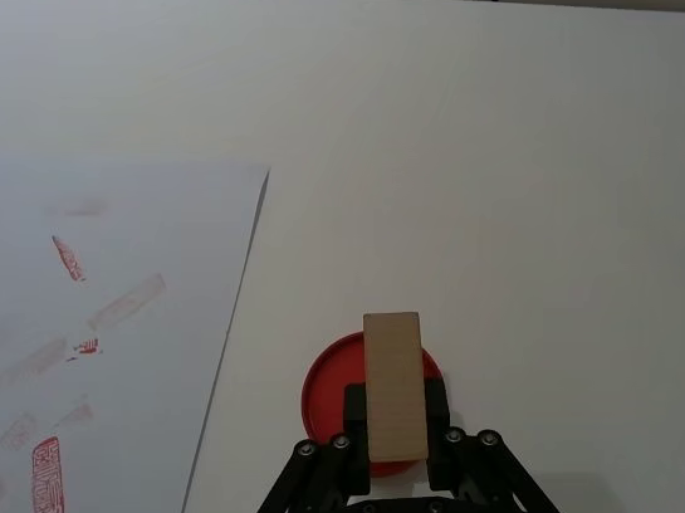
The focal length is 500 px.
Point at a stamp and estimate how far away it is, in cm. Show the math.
Location: (48, 482)
Endpoints: (31, 488), (62, 485)
Size in the image = √((62 - 31)² + (488 - 485)²) = 31 px
True size ≈ 1.4 cm
Depth = focal length · true size / size in the image = 500 · 1.4 / 31 = 22.6 cm
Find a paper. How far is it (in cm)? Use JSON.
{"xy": [112, 265], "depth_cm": 27.2}
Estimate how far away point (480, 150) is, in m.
0.297
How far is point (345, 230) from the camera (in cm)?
27.9
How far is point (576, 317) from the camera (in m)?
0.252
